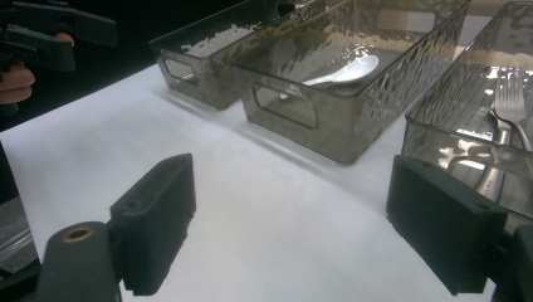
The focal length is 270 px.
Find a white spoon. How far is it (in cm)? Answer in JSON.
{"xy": [360, 67], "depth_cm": 35.7}
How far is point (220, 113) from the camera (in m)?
0.367
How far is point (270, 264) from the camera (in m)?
0.198
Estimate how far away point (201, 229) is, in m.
0.231
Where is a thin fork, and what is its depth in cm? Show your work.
Location: (509, 103)
Opposite edges: (495, 112), (524, 108)
Apparent span = sqrt((524 - 495)**2 + (112 - 108)**2) = 29 px
Physical span ~ 2.9 cm
Distance = focal length * physical span / apparent span = 270 * 2.9 / 29 = 27.0 cm
